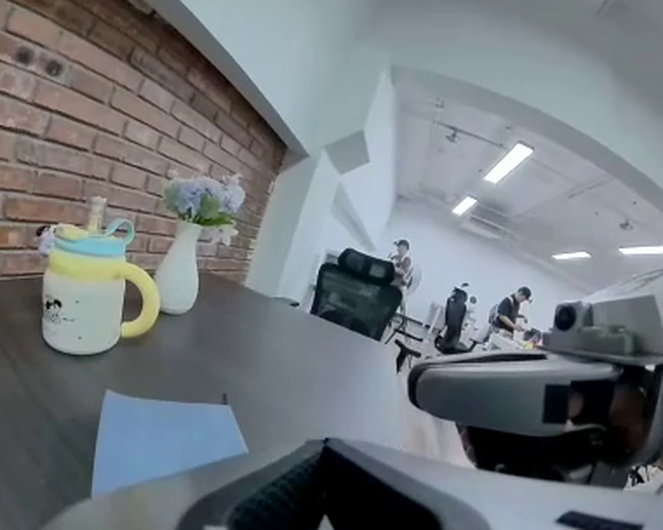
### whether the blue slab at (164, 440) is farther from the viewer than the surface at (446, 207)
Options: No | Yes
No

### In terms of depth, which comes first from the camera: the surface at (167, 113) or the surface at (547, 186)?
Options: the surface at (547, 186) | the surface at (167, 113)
the surface at (167, 113)

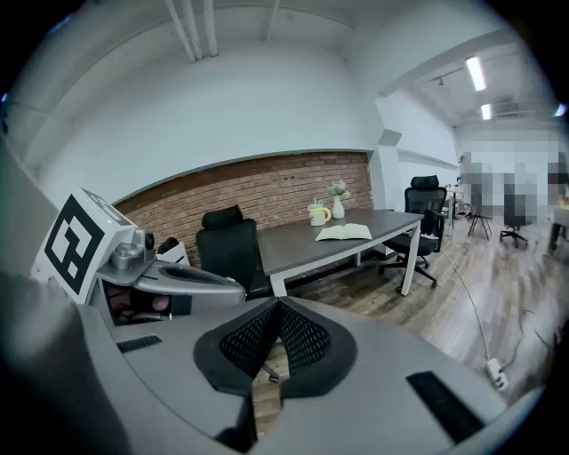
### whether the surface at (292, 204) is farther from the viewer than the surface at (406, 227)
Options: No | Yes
Yes

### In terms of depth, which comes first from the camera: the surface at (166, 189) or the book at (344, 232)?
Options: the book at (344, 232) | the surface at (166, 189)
the book at (344, 232)

